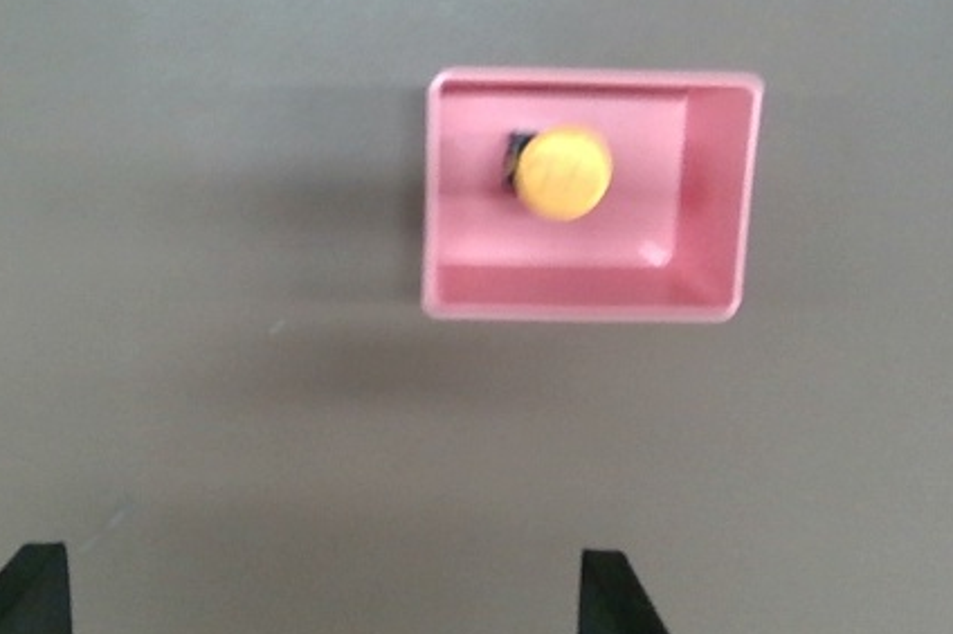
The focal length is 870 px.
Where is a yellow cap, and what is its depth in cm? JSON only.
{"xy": [560, 167], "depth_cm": 36.8}
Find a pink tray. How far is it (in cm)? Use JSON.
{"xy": [657, 252], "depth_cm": 46.1}
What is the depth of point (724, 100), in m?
0.40
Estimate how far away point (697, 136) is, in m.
0.43
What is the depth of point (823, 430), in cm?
48.5
